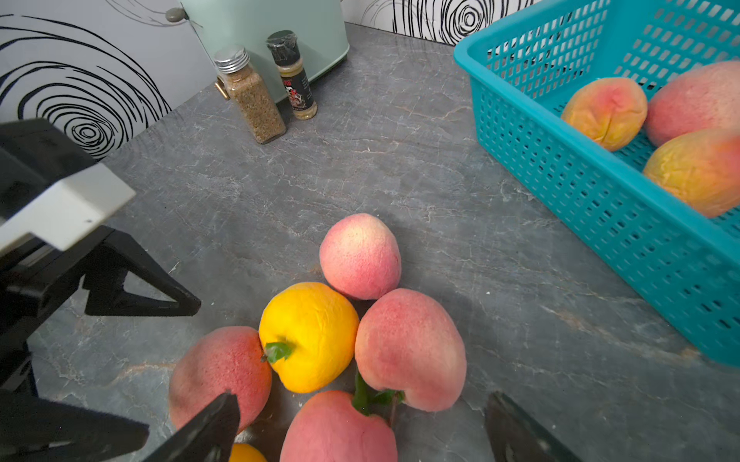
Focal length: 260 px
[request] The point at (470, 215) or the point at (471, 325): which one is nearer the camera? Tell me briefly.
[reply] Closer: the point at (471, 325)
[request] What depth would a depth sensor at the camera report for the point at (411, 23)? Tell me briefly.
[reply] Roughly 52.9 centimetres from the viewpoint.
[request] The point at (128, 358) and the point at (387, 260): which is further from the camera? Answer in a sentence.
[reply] It's the point at (128, 358).
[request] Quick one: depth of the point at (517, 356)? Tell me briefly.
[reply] Roughly 21.4 centimetres.
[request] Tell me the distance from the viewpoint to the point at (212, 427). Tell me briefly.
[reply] Approximately 7.5 centimetres.
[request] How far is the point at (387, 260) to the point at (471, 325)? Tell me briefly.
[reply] Estimated: 9.6 centimetres.
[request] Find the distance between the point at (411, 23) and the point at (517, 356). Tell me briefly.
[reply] Somewhere around 58.6 centimetres.
